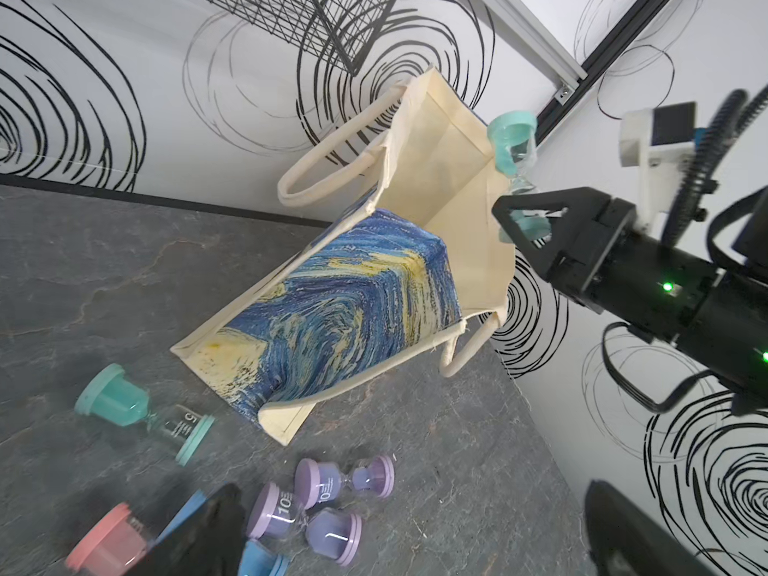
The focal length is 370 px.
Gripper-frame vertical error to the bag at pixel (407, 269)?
41 millimetres down
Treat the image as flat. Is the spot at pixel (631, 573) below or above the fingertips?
below
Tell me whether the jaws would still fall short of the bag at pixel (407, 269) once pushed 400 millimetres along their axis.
no
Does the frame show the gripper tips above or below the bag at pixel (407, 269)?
below
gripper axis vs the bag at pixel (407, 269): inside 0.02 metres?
no
